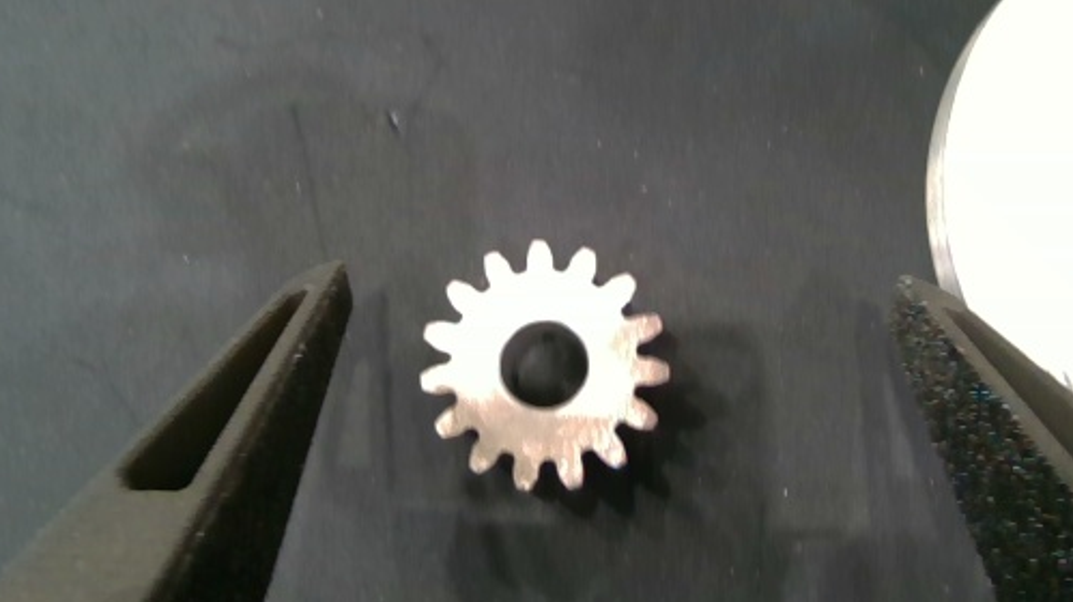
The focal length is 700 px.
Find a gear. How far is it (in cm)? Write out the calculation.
Location: (540, 431)
Endpoints: (435, 365), (667, 365)
Size in the image = 667 - 435 = 232 px
True size ≈ 3.9 cm
Distance = focal length · true size / size in the image = 700 · 3.9 / 232 = 11.8 cm
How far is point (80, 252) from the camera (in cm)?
14.6
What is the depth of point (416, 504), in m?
0.14
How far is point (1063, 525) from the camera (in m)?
0.08
